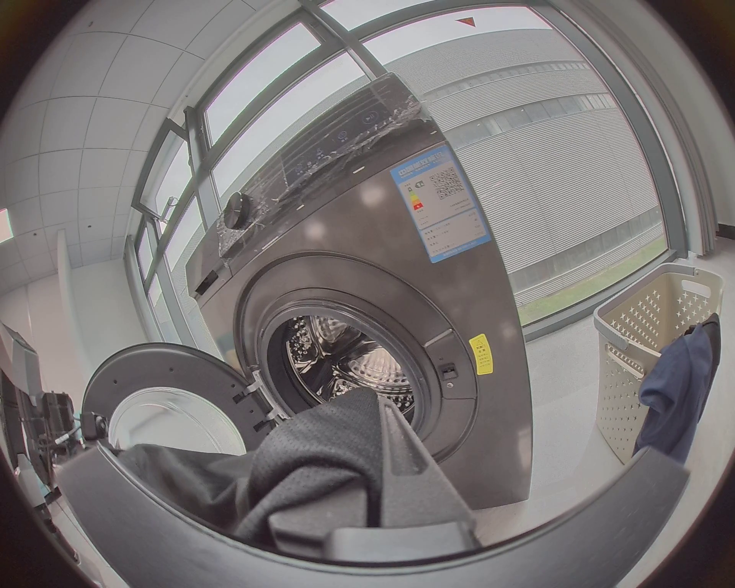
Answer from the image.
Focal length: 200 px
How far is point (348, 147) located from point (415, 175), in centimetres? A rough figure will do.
8 centimetres.
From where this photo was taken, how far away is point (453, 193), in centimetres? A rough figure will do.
18 centimetres.
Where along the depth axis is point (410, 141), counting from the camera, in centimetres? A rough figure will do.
18 centimetres.
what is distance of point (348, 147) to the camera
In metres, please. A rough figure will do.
0.19 metres.
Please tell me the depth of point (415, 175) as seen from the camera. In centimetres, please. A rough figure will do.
19 centimetres.
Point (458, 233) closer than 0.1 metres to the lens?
No.
